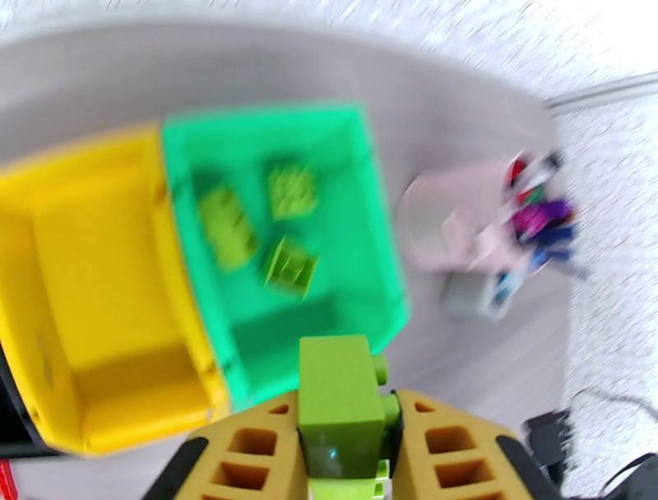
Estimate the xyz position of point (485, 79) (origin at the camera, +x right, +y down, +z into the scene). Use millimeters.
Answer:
(210, -236, 421)

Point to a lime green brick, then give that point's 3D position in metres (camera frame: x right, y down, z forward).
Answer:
[338, 395], at (0.000, 0.035, 0.074)

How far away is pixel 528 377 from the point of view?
45.8 centimetres

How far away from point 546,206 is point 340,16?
0.26 metres

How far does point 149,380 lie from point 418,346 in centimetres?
24.8

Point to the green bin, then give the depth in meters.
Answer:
(369, 238), 0.213 meters

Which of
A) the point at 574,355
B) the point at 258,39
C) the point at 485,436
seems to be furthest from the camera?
the point at 574,355

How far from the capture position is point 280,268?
9.13 inches

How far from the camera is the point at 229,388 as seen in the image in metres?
0.15

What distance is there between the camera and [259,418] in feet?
0.23

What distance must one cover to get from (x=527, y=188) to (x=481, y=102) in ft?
0.81

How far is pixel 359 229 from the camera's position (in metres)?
0.22

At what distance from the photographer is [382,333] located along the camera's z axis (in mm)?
224

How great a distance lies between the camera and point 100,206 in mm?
187

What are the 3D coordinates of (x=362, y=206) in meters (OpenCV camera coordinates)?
(0.014, -0.023, 0.211)

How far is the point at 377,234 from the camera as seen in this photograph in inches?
8.18

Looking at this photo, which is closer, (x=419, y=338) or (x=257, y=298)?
(x=257, y=298)

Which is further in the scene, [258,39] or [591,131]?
[591,131]

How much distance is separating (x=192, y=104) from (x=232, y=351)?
0.18 meters
